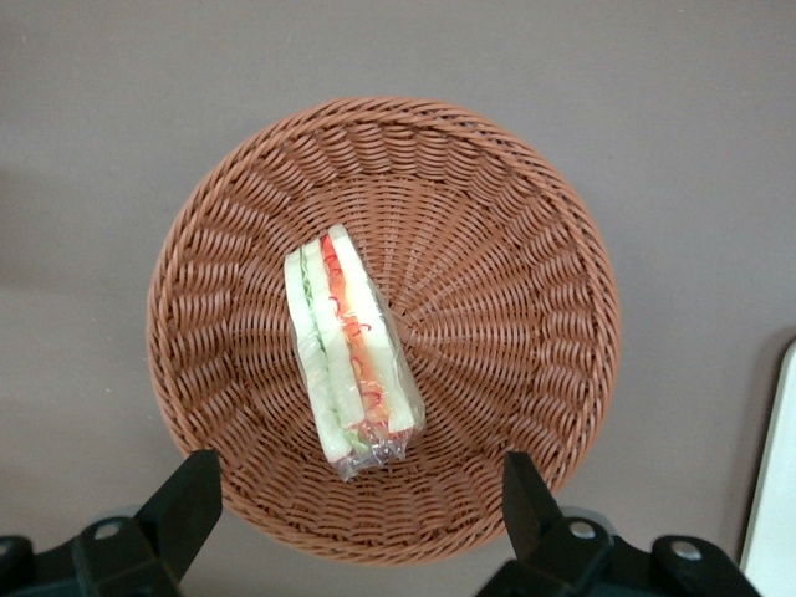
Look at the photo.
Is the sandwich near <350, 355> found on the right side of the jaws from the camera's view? nope
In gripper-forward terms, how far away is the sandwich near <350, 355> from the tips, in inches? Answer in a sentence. The approach depth from the fingertips to the sandwich near <350, 355> is about 3.5 inches.
